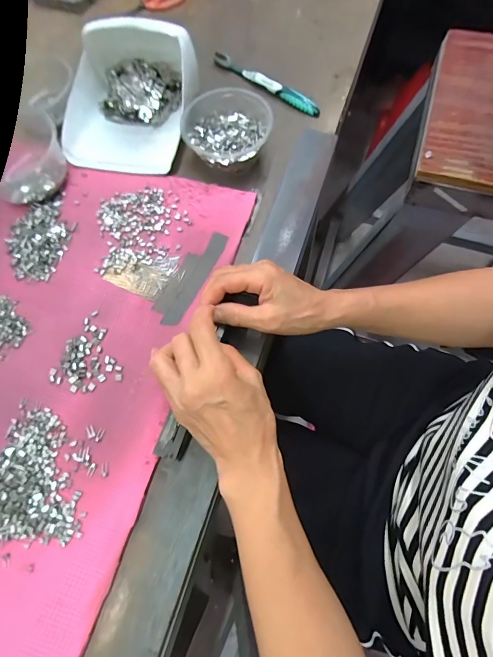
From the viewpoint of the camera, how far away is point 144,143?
47.2 cm

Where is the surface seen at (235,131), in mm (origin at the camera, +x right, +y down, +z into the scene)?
(-14, -249, 448)

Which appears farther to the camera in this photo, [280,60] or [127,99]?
[280,60]

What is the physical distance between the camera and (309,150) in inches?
17.67

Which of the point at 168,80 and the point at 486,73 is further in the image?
the point at 486,73

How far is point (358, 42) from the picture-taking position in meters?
0.51

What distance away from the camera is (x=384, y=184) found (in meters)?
0.85

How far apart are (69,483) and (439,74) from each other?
2.408 feet

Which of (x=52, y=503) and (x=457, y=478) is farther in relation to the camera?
(x=52, y=503)

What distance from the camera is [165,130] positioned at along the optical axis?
47.4cm

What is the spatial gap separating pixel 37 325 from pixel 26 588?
24.3 centimetres

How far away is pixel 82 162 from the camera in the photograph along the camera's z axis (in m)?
0.46

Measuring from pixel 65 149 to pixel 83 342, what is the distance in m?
0.26

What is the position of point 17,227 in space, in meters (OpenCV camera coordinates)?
(-0.270, -0.119, 0.421)

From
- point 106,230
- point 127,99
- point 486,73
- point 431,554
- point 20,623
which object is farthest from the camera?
point 486,73

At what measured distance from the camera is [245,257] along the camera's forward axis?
42.5 centimetres

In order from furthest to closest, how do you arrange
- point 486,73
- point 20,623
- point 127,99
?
point 486,73 → point 127,99 → point 20,623

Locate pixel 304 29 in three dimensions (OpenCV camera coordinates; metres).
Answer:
(0.091, -0.467, 0.556)

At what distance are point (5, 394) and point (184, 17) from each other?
0.63 meters

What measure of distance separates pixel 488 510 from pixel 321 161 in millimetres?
392

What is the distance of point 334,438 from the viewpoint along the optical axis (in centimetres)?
52.9

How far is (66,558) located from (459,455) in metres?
0.33

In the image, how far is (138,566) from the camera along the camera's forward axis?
31.4 cm
